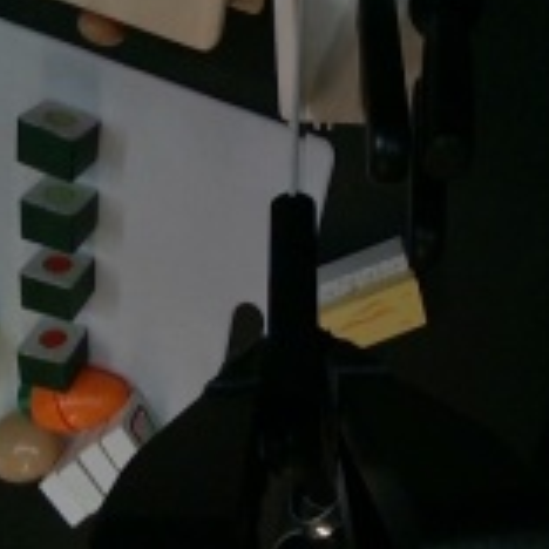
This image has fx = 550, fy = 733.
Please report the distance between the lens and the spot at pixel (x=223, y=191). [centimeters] roughly 35.4 centimeters
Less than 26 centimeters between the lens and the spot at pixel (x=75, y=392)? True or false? false
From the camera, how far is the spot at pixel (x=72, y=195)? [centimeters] roughly 35.1 centimeters
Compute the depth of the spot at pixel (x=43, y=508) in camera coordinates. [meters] roughly 0.482 meters
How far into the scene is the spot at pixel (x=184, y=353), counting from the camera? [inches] roughly 15.7 inches
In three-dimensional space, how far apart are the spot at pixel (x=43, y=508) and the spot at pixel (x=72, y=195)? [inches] roughly 9.7 inches
